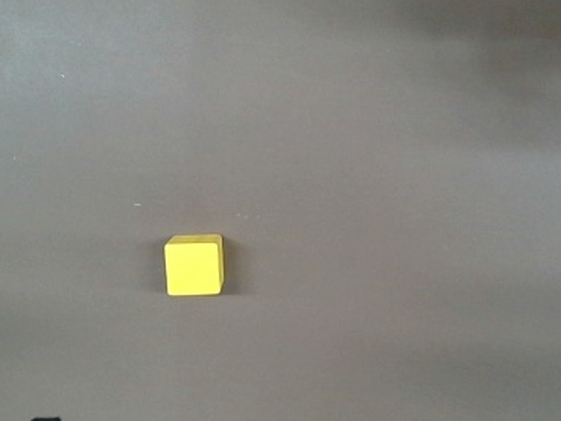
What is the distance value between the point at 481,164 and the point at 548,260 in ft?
0.39

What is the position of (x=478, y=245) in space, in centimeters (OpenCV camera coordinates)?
(19.7, 3.5, 58.7)

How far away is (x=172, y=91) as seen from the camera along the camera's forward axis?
57.6 centimetres

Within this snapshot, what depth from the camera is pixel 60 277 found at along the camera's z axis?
60.4 cm

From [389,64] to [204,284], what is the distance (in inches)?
10.77

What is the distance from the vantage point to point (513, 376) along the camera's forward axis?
60.3cm

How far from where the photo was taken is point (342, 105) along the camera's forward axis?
0.57m

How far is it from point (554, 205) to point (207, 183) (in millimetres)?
344

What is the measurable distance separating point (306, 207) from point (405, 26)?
0.646 feet

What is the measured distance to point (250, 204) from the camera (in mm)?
588

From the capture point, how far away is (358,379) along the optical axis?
1.997ft

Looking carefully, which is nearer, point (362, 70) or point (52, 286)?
point (362, 70)

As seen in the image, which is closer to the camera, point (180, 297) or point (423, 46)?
point (423, 46)

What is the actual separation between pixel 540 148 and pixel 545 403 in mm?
265

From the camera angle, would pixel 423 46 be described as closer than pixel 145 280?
Yes

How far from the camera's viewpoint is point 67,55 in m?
0.57

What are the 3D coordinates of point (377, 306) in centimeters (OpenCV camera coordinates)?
(9.9, 9.8, 59.8)

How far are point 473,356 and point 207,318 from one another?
0.28 metres

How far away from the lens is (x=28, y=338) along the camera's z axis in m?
0.61

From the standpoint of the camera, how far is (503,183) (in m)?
0.58

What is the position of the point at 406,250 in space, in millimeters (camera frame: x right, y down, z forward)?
(126, 40, 590)
